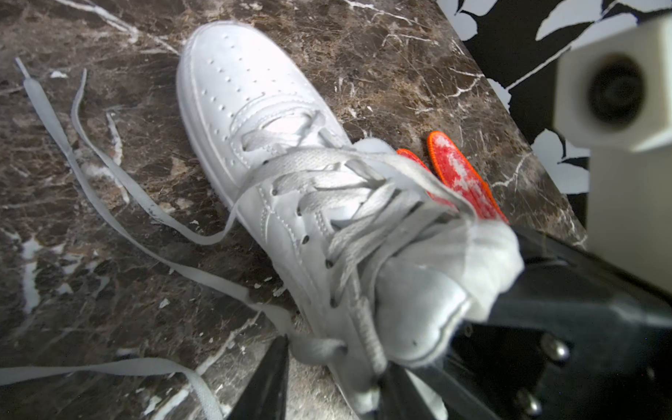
What is the distance between the camera and the tongue at pixel (485, 266)?
a. 4.3 centimetres b. 7.9 centimetres

b.

distance camera the point at (134, 80)
a. 19.3 centimetres b. 12.0 centimetres

a.

What's the distance to the point at (177, 247) from the camera position?
a. 24.3 centimetres b. 16.9 centimetres c. 8.2 centimetres d. 11.8 centimetres

b.

What's the camera's distance to the point at (308, 104)?
a. 14.6 centimetres b. 8.3 centimetres

a.

please estimate depth for the point at (151, 193)
a. 17.3 centimetres b. 26.4 centimetres

a.

I need to know if the point at (178, 182) is closer than 8 centimetres to the camera.
a. Yes b. No

b.

